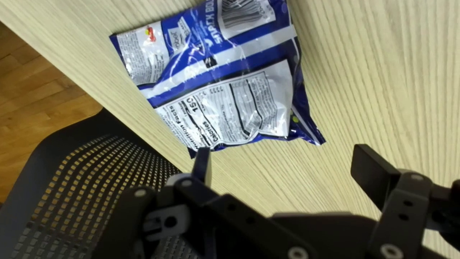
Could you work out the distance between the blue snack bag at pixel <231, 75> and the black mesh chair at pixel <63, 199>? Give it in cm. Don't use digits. Forty-six centimetres
